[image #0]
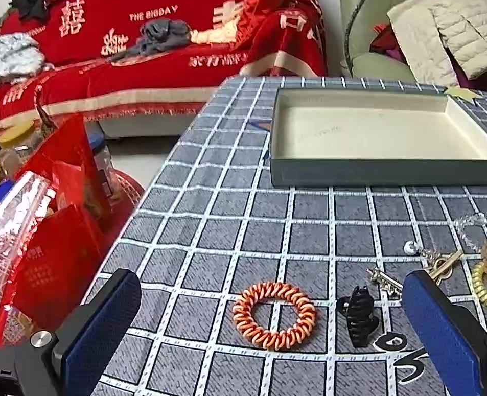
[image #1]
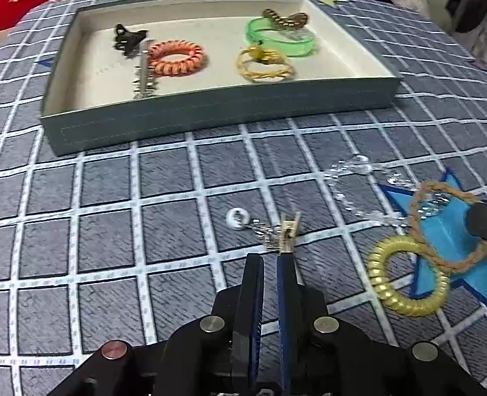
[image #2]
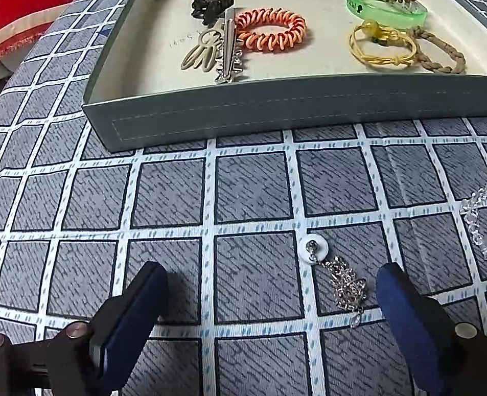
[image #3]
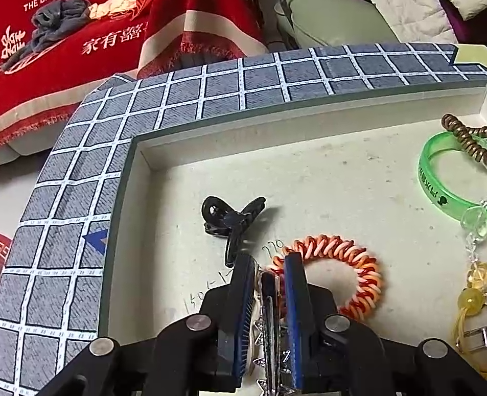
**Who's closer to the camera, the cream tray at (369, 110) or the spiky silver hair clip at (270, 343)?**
spiky silver hair clip

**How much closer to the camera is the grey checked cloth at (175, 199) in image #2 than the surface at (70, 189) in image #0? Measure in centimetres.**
23.5

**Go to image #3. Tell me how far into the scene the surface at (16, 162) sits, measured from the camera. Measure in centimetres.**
126.0

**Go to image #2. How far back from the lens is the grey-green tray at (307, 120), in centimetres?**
15.6

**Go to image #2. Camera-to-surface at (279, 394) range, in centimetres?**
9.8

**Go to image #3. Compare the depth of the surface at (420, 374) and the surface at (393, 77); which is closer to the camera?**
surface at (420, 374)

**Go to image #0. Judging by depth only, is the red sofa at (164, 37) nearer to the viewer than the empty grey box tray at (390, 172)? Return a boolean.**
false

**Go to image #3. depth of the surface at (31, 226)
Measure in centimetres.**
21.2

